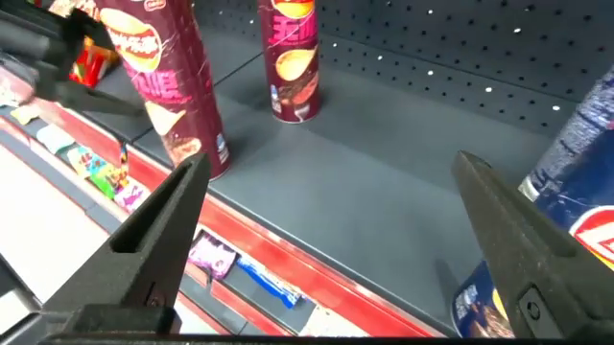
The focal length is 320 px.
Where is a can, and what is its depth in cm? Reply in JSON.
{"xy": [289, 17], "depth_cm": 31.4}
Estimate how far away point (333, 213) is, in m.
0.32
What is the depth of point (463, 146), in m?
0.38
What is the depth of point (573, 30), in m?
0.32
